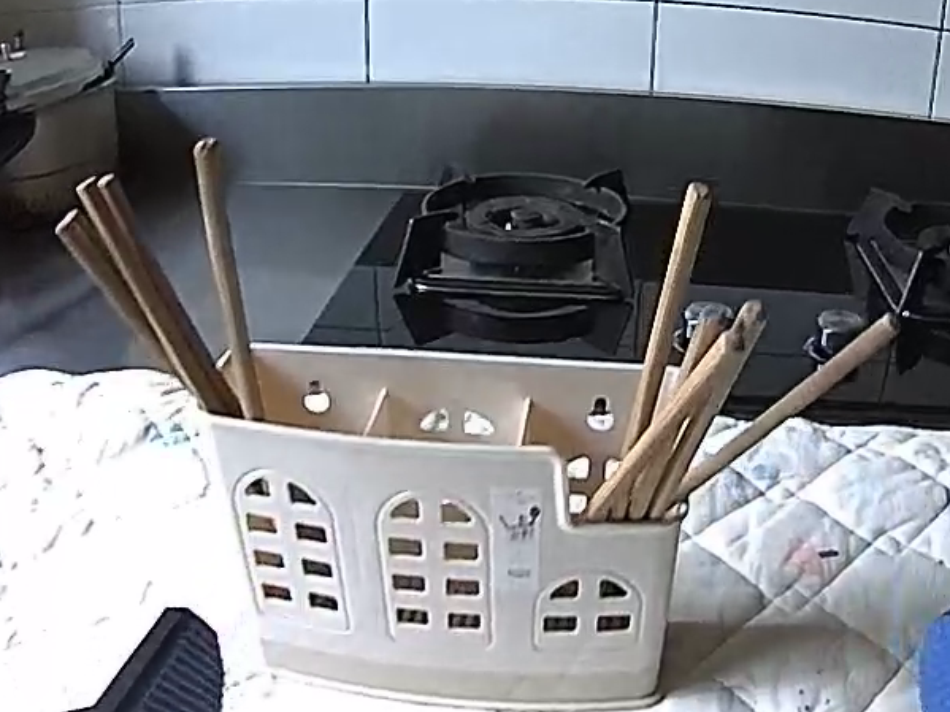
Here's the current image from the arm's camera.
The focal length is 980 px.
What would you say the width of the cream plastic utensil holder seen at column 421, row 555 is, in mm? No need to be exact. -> 184
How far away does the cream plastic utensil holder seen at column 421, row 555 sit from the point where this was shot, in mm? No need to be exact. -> 381
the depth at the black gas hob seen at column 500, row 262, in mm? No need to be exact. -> 852
